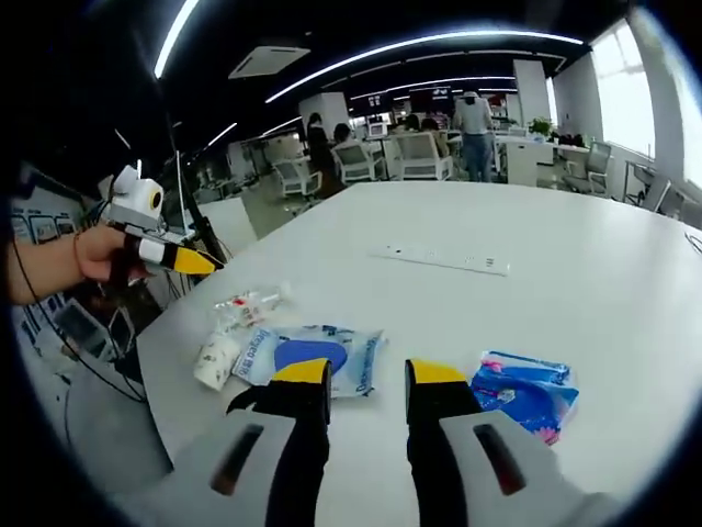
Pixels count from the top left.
Which is nearest the camera out of the point at (470, 258) and the point at (253, 214)? Answer in a sentence. The point at (470, 258) and the point at (253, 214) differ in depth, and the closer of them is the point at (470, 258).
Can you tell how much farther the camera is from the point at (359, 123) than from the point at (319, 209)? Measure in mm. Answer in a sentence. The depth of the point at (359, 123) minus the depth of the point at (319, 209) comes out to 2509 millimetres.
Along the viewing direction, how far away is the point at (530, 163)? Measure in mm. Answer in a sentence. The picture puts the point at (530, 163) at a depth of 2119 millimetres.
What's the depth of the point at (190, 348) in this frame? Measure in mm. Answer in a sentence. From where the picture was taken, the point at (190, 348) is about 344 millimetres away.
